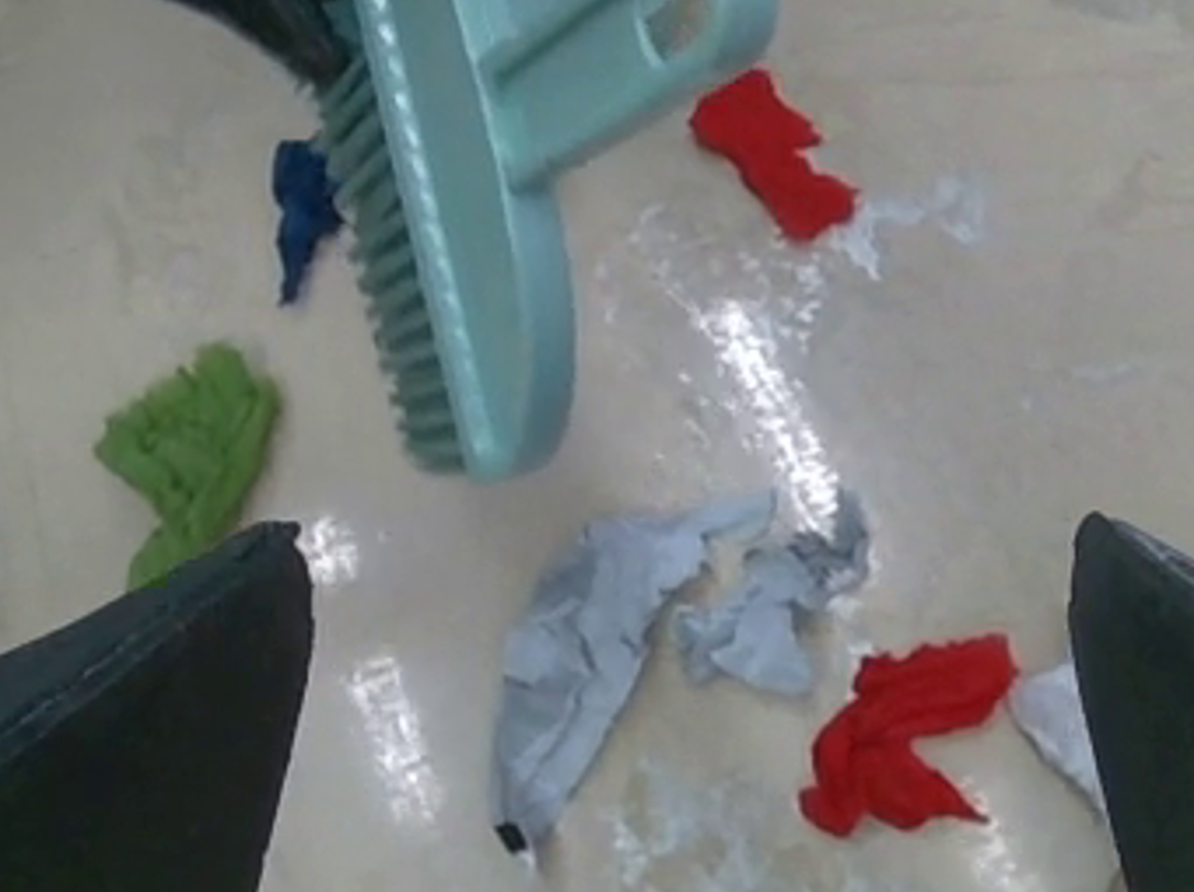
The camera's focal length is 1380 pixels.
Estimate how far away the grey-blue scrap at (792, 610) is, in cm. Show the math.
Physical size ≈ 6.9 cm
Edges: (710, 681), (870, 544)
Size in the image = √((870 − 710)² + (681 − 544)²) = 211 px
Depth = focal length × physical size ÷ size in the image = 1380 × 6.9 ÷ 211 = 45.1 cm
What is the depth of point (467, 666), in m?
0.47
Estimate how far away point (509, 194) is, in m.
0.23
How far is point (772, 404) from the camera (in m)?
0.49
